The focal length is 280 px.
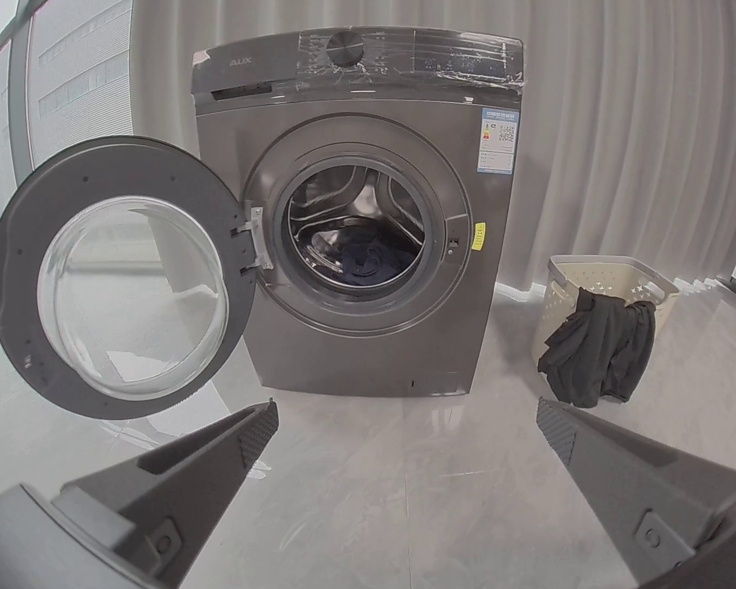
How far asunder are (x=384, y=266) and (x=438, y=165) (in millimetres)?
334

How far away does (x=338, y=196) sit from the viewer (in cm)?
74.9

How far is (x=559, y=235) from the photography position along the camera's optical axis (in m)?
1.015

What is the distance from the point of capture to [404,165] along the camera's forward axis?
17.52 inches

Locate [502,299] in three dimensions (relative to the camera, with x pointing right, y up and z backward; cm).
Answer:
(59.4, -2.8, -115.5)

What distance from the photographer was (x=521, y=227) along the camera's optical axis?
1.044m

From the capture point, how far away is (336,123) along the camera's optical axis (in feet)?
1.358

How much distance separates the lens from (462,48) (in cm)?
32.0

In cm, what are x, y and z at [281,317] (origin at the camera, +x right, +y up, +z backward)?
(-19.9, -5.4, -63.6)

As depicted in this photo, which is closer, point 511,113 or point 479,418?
point 511,113

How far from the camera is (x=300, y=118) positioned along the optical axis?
1.339ft

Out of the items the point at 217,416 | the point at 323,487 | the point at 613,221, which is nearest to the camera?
the point at 323,487

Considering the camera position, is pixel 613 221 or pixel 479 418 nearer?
pixel 479 418

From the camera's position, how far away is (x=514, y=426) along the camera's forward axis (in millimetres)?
646

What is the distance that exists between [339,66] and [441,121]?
186 millimetres

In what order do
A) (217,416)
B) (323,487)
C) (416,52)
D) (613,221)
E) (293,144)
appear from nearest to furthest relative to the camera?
(416,52)
(293,144)
(323,487)
(217,416)
(613,221)

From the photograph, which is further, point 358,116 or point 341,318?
point 341,318

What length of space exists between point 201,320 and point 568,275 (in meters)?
0.940

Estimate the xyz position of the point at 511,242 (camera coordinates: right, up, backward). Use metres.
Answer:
(0.623, 0.218, -1.101)

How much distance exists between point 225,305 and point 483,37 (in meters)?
0.594

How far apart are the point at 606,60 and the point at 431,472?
4.782ft

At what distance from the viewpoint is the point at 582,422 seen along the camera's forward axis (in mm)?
68

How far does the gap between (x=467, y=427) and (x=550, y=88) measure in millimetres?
1159
